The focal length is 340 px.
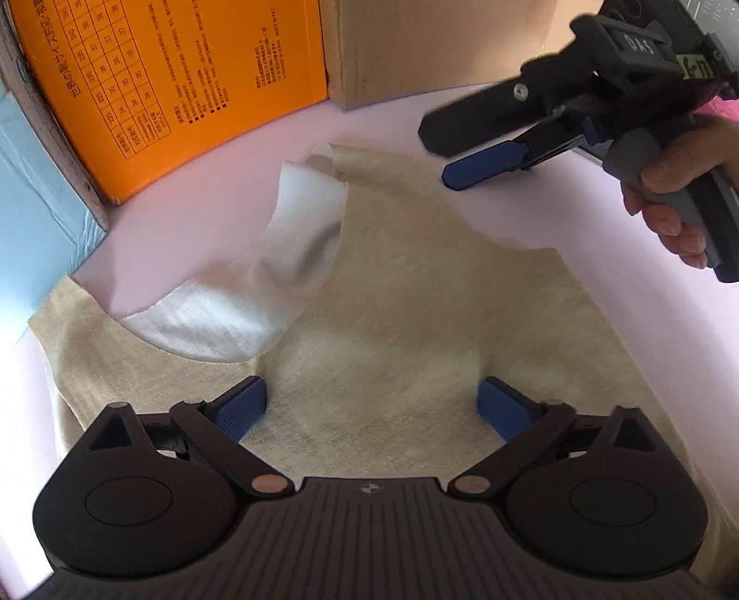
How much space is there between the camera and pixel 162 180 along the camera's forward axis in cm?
21.9

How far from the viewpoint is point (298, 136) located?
232 millimetres

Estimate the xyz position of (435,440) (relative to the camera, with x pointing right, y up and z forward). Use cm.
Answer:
(2.5, -5.5, 12.7)

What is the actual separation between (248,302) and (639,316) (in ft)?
0.704

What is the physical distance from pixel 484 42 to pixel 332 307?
0.267 metres

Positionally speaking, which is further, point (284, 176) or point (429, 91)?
point (429, 91)

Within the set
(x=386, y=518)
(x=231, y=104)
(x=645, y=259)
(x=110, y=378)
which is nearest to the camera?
(x=386, y=518)

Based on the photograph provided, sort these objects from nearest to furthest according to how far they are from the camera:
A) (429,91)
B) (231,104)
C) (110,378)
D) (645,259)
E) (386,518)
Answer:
(386,518) < (110,378) < (645,259) < (231,104) < (429,91)

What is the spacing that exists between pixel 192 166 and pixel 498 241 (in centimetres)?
22.1

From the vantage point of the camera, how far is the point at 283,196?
0.602 ft

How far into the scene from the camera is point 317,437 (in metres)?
0.133

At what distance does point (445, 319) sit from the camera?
154 mm

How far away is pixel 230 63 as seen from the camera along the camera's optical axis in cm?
18.5

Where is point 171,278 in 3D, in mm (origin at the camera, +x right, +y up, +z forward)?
(-114, 12, 175)

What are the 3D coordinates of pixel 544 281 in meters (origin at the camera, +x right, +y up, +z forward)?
(0.088, 0.009, 0.160)

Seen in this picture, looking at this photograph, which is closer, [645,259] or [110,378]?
[110,378]

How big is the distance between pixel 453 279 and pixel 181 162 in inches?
8.45

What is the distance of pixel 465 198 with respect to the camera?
196 millimetres

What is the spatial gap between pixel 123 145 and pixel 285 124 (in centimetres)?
12.7

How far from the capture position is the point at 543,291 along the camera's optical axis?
0.157 metres

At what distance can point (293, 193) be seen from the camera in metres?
0.182

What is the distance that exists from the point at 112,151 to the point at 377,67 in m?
0.204
